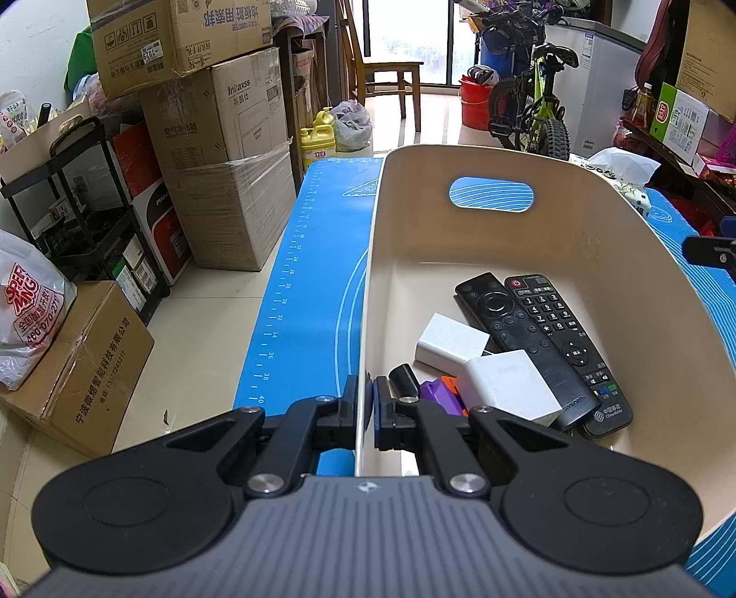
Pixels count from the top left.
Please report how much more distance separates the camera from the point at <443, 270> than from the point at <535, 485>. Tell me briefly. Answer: Estimated 27.1 cm.
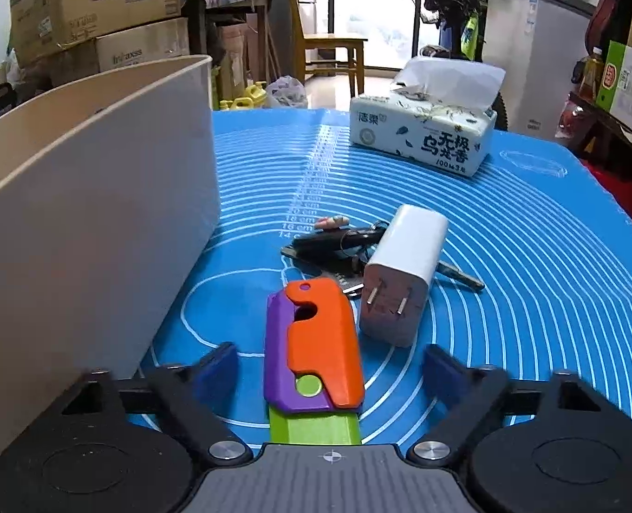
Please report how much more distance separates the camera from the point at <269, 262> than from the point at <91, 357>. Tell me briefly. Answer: Estimated 10.5 cm.
